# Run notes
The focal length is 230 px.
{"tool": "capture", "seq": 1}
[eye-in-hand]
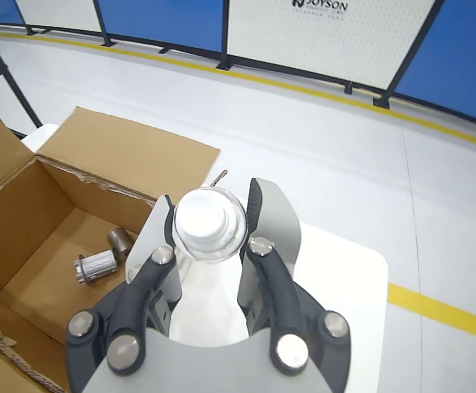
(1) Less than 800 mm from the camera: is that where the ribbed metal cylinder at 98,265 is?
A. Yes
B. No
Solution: A
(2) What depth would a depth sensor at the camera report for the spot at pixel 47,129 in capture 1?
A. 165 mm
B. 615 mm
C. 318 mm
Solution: B
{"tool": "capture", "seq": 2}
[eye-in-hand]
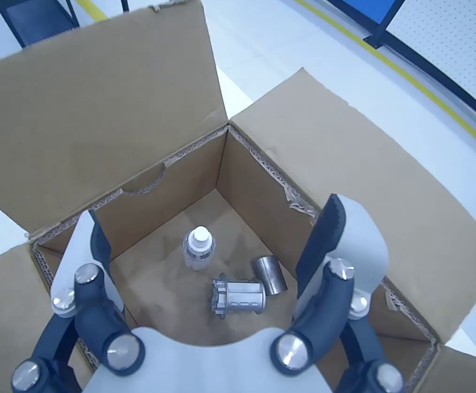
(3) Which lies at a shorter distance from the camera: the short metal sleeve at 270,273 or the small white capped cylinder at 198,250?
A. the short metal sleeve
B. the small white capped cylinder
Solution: B
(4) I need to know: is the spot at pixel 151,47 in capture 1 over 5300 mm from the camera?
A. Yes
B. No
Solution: B
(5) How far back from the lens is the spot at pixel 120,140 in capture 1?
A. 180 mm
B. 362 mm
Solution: B
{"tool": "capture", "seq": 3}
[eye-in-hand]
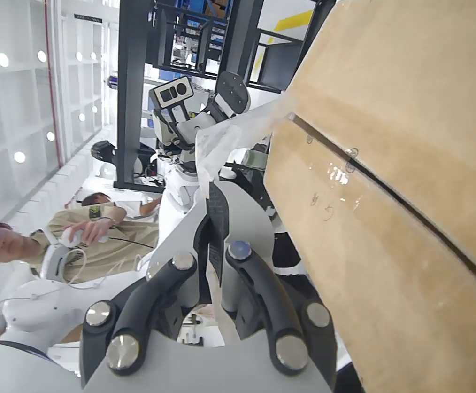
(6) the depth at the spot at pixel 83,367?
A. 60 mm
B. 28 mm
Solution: A
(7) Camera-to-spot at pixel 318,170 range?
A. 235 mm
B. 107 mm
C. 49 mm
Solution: A
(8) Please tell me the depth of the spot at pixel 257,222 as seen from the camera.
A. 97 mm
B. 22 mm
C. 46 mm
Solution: A
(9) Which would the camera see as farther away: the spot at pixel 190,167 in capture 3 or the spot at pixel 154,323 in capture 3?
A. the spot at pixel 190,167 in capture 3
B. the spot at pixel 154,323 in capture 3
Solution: A
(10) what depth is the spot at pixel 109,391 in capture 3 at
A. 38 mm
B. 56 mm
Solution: B
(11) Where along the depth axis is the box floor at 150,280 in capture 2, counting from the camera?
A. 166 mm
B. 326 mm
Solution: B
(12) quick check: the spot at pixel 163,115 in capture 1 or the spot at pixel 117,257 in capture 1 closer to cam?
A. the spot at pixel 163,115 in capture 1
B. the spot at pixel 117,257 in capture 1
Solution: B
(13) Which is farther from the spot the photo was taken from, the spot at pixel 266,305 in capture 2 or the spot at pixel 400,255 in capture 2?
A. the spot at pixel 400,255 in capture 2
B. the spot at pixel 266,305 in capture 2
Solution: B
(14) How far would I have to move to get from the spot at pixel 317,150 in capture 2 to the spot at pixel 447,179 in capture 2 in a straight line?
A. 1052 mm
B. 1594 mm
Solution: B
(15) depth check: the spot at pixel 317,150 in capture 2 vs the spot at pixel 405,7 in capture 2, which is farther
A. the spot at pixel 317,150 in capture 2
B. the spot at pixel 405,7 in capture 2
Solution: B
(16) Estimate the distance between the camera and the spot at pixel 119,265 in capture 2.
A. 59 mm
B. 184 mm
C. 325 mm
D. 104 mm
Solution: C
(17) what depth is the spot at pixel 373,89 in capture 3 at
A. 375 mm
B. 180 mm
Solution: B
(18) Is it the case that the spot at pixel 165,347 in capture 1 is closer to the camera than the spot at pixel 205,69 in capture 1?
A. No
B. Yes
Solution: B
